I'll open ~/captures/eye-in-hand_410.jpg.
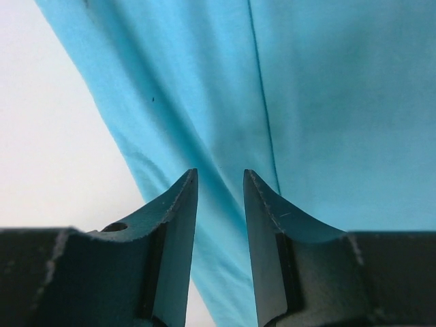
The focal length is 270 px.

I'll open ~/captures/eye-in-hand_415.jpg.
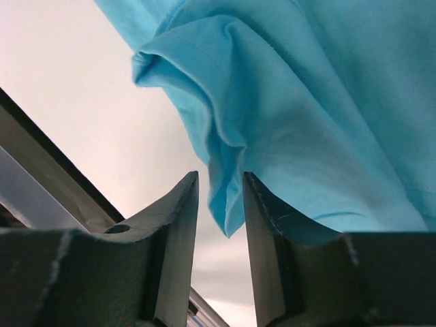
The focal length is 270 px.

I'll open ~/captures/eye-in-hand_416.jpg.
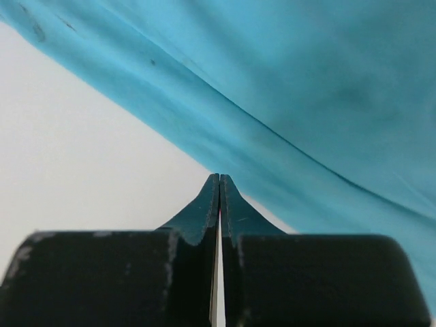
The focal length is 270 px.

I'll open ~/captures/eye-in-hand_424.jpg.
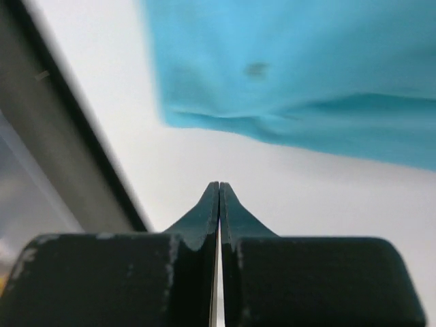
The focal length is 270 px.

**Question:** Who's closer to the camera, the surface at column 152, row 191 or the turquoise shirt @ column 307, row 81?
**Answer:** Should be the turquoise shirt @ column 307, row 81.

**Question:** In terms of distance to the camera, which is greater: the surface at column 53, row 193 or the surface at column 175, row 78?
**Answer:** The farther one is the surface at column 53, row 193.

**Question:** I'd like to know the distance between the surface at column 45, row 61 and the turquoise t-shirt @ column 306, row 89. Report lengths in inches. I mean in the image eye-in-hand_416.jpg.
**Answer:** Roughly 6.8 inches in a straight line.

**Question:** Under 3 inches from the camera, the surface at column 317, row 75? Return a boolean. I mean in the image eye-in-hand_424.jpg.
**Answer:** false

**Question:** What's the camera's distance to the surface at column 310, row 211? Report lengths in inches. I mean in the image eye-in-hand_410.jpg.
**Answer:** Roughly 7.4 inches from the viewpoint.

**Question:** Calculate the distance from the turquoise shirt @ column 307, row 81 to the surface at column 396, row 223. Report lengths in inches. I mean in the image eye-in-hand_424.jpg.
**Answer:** Close to 5.1 inches.

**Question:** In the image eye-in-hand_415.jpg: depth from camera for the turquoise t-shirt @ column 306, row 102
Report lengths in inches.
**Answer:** 5.1 inches or so.

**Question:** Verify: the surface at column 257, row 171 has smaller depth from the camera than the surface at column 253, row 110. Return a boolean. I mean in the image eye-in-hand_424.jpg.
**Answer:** false

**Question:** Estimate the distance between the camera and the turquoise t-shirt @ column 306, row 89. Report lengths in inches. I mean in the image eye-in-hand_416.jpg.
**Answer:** Depth: 6.1 inches.

